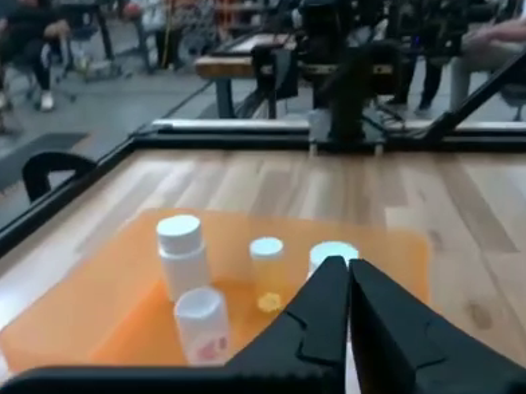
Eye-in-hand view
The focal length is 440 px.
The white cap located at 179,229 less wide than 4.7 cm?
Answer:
yes
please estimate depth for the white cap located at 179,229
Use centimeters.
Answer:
36.3 cm
